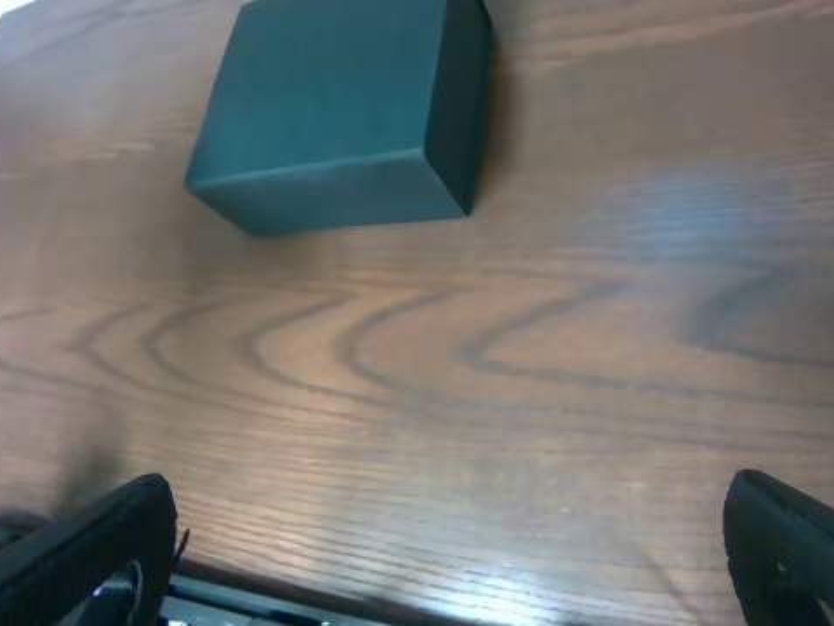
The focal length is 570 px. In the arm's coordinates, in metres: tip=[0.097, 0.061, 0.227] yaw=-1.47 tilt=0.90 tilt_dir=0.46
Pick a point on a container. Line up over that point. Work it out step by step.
Container: at (341, 113)
Spot straight below the gripper: (623, 536)
Gap right in the image ≈ -0.142 m
Gap up in the image ≈ 0.261 m
Image right, in the arm's axes = (cos(yaw), sin(yaw)) = (cos(-1.47), sin(-1.47)) = (0.101, -0.995)
Image up, in the arm's axes = (-sin(yaw), cos(yaw)) = (0.995, 0.101)
Move = gap right · image right + gap up · image up = -0.142 · (0.101, -0.995) + 0.261 · (0.995, 0.101) = (0.245, 0.168) m
Goal = tip + move = (0.097, 0.061) + (0.245, 0.168) = (0.342, 0.229) m
Length of the move = √(0.245² + 0.168²) = 0.297 m
Lined up before moving (within 0.02 m)? 0.297 ≥ 0.02, so no
